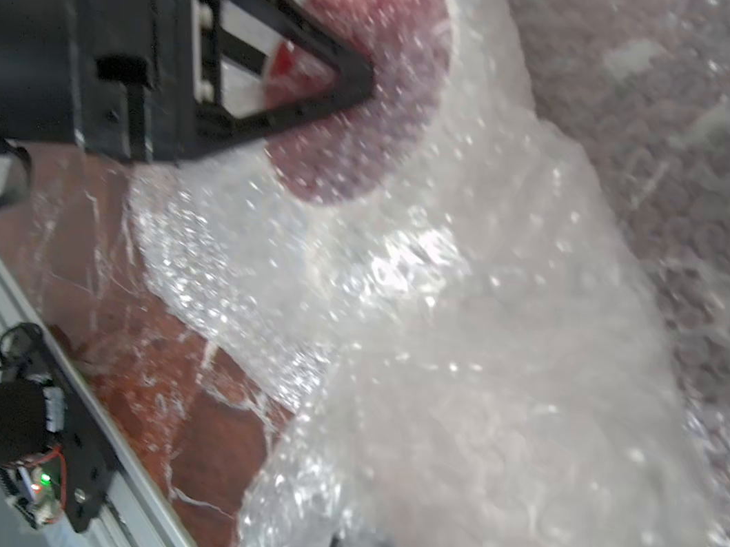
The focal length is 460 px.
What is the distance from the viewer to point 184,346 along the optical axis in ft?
1.068

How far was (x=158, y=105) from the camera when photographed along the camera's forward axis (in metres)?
0.135

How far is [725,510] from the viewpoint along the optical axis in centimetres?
16.3

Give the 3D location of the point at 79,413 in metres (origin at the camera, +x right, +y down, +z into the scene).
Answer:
(-0.236, 0.108, 0.378)

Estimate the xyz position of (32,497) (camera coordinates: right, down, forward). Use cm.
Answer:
(-29.7, 18.7, 40.6)

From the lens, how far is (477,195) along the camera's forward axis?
0.142 metres

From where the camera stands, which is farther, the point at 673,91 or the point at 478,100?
the point at 673,91

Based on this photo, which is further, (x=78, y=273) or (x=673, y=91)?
(x=78, y=273)

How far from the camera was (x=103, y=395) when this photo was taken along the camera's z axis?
37.5cm

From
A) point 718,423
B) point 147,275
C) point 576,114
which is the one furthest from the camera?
point 147,275

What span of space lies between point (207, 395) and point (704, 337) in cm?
27.3

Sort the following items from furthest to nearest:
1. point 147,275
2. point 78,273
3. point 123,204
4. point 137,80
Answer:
point 78,273 → point 123,204 → point 147,275 → point 137,80

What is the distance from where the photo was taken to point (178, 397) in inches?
12.77

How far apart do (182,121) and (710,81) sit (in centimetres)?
19.0

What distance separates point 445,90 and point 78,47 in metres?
0.105

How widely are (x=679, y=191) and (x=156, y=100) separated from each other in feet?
0.612

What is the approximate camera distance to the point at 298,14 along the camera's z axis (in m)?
0.158

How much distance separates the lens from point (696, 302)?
17.4 cm

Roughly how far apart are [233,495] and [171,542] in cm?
7.0

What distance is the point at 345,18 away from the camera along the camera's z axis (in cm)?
16.8

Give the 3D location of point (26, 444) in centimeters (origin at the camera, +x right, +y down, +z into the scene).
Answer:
(-27.1, 12.7, 36.3)

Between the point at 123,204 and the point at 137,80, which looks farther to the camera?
the point at 123,204
